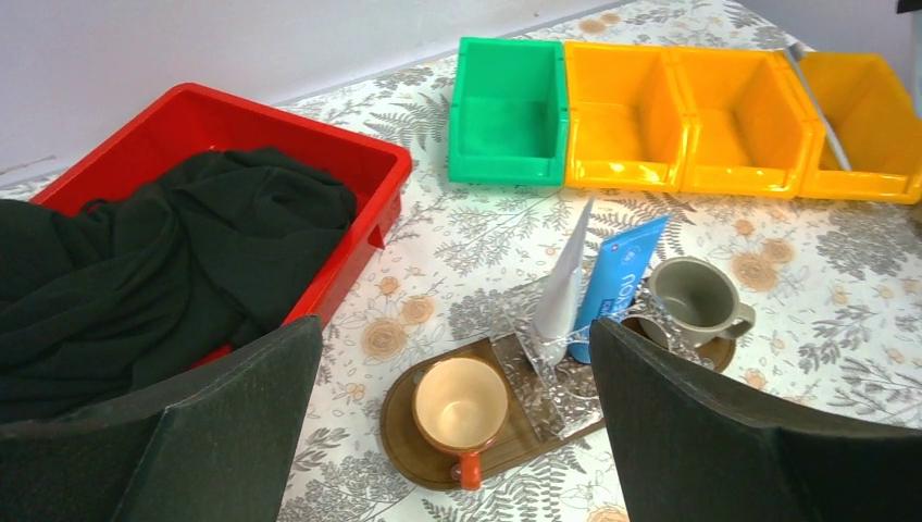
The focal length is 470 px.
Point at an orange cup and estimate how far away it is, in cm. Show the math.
Pixel: (462, 392)
Opposite edges: (413, 400), (497, 433)
Span in the image = sqrt((497 - 413)^2 + (433 - 400)^2) = 90 px
Physical span ≈ 5.8 cm
Distance = focal length * physical span / span in the image = 470 * 5.8 / 90 = 30.3 cm
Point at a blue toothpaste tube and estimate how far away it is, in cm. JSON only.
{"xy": [625, 252], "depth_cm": 27.4}
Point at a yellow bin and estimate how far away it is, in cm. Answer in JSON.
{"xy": [856, 86], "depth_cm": 54.1}
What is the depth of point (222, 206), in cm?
41.4
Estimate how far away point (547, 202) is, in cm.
50.8
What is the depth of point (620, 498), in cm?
34.7
